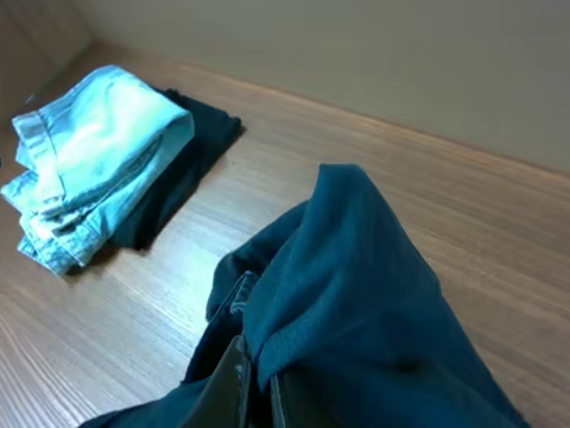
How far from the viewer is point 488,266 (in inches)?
16.55

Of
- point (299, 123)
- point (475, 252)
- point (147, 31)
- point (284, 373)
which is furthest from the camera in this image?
point (147, 31)

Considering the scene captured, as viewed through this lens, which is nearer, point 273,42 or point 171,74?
point 273,42

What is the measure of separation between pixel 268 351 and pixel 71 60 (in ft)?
3.022

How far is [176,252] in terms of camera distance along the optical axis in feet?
1.649

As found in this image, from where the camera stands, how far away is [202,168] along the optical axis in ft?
1.830

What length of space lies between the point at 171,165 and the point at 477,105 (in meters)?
0.398

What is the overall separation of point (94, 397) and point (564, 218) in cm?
56.0

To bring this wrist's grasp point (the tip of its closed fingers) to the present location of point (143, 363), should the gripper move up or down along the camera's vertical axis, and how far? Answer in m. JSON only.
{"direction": "down", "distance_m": 0.137}

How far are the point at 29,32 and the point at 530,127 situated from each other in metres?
0.851

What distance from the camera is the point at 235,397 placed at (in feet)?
0.205

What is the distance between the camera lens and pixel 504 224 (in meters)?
0.440

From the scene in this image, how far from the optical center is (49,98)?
74.8cm

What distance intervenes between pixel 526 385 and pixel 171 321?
37.0 centimetres

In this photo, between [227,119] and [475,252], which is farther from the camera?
[227,119]

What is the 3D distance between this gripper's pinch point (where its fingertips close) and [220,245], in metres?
0.409

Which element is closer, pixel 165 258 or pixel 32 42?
pixel 165 258

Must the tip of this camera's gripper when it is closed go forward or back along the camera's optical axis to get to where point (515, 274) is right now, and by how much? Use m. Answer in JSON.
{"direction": "forward", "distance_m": 0.317}

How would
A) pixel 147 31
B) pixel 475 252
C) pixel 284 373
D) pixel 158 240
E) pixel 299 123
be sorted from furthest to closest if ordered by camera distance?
1. pixel 147 31
2. pixel 299 123
3. pixel 158 240
4. pixel 475 252
5. pixel 284 373

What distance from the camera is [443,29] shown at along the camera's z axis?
389mm

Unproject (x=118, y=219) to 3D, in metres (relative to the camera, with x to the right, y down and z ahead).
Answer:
(-0.224, 0.007, 0.507)

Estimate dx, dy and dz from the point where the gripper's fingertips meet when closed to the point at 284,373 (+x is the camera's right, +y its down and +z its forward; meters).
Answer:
(0.005, -0.005, -0.024)

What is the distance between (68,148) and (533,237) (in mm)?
612

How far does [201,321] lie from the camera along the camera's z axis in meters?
0.448

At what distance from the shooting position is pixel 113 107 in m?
0.551

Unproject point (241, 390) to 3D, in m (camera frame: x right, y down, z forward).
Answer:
(-0.007, 0.030, 0.065)

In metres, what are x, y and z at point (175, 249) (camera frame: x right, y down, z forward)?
(-0.146, 0.047, 0.505)
